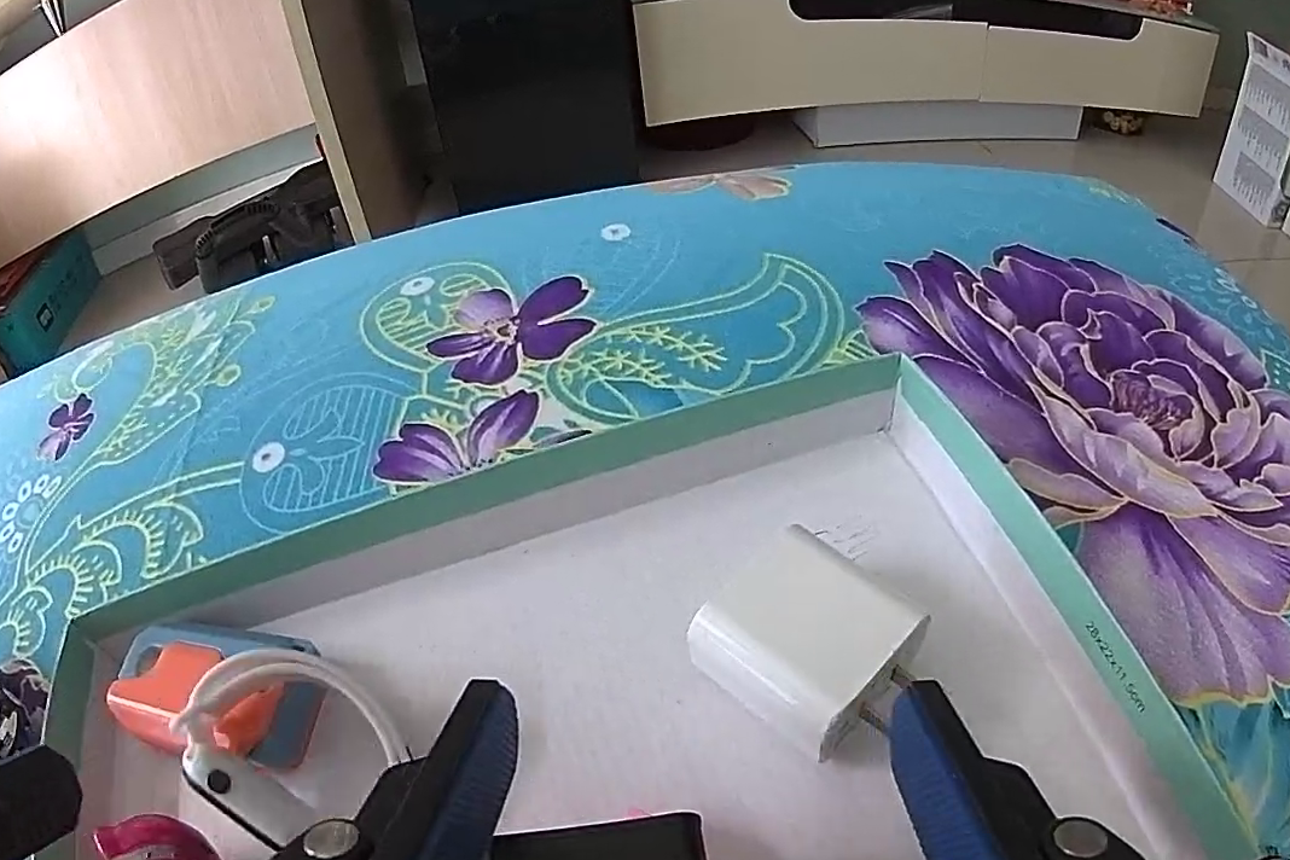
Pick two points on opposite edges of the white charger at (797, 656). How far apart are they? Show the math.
Actual size: about 4.2 cm
Edge pixels: (756, 715), (861, 569)
Apparent size = sqrt((861 - 756)^2 + (715 - 569)^2) = 180 px
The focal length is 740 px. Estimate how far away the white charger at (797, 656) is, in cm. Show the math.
Distance = focal length * actual size / apparent size = 740 * 4.2 / 180 = 17.3 cm
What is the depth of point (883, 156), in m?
1.281
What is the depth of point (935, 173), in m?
0.344
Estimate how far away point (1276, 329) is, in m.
0.269
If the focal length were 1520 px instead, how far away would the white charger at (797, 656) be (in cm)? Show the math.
Distance = focal length * actual size / apparent size = 1520 * 4.2 / 180 = 35.5 cm
